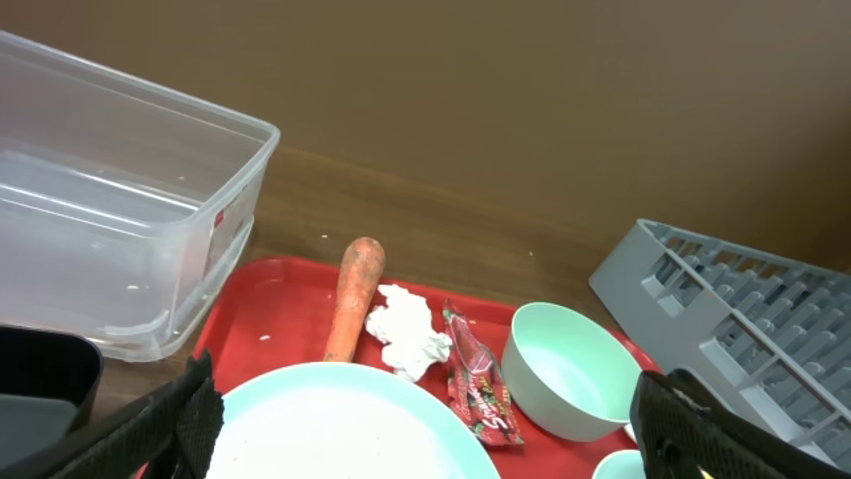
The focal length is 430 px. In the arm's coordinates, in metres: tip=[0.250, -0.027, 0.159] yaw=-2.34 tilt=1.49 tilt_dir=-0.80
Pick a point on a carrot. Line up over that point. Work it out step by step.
Carrot: at (354, 296)
Where the gripper would land: below the picture
Offset right in the picture: about -0.007 m
Offset up in the picture: about 0.194 m
Picture right, in the arm's axes = (cos(yaw), sin(yaw)) = (cos(-2.34), sin(-2.34)) = (-0.696, -0.718)
Picture up, in the arm's axes = (-sin(yaw), cos(yaw)) = (0.718, -0.696)
Move = offset right * picture right + offset up * picture up = -0.007 * (-0.696, -0.718) + 0.194 * (0.718, -0.696) = (0.144, -0.130) m
Goal = tip + move = (0.250, -0.027) + (0.144, -0.130) = (0.394, -0.157) m
Distance to move = sqrt(0.144^2 + (-0.130)^2) = 0.194 m
Lined up before moving (within 0.02 m)? 0.194 >= 0.02, so no
